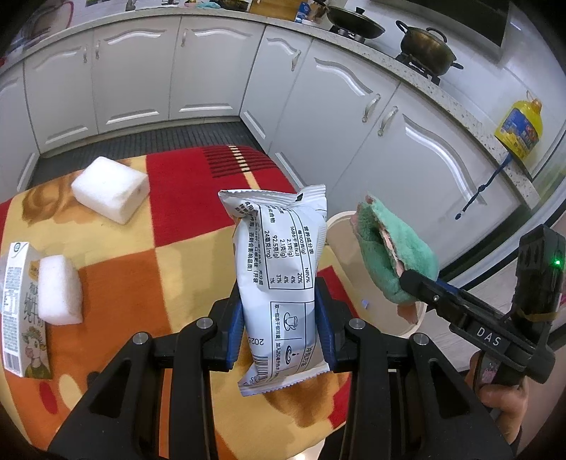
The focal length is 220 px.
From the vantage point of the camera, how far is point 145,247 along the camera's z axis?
7.32 inches

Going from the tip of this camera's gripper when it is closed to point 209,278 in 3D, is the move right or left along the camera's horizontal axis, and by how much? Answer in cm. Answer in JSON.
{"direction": "left", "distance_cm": 6.5}

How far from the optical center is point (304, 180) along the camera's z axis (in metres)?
0.915

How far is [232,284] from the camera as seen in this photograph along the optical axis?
0.196m

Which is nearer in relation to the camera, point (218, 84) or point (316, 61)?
point (316, 61)

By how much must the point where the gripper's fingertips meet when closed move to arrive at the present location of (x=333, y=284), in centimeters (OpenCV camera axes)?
(6.0, 2.4, 9.9)

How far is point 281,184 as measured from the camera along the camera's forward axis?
29.7cm

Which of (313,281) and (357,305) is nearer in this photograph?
(313,281)

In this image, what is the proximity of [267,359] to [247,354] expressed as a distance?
91 millimetres

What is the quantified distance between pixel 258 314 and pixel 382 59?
0.686 m

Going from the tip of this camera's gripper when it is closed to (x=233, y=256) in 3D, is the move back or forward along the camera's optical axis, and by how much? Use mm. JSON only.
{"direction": "forward", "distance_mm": 83}

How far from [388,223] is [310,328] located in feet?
0.316

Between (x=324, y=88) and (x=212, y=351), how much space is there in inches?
33.47

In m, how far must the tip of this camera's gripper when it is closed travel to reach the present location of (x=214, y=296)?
0.083

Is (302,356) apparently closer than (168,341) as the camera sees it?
No

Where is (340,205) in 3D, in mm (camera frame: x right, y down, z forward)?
(221, -94, 775)

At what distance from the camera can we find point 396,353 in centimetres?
6.3

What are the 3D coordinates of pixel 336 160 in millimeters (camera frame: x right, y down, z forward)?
(201, -253, 732)

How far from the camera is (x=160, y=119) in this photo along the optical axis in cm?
104.7

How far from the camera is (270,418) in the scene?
5.21 inches

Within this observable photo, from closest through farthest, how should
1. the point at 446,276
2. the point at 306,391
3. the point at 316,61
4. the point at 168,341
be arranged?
1. the point at 168,341
2. the point at 306,391
3. the point at 446,276
4. the point at 316,61

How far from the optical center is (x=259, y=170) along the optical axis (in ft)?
0.989

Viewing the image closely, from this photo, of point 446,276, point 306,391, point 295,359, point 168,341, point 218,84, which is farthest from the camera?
point 218,84

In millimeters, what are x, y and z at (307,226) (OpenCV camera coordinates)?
(13, -2, 104)

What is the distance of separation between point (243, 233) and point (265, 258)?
0.59 inches

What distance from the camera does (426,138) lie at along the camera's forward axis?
43.3 centimetres

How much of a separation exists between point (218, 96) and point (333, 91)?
807 millimetres
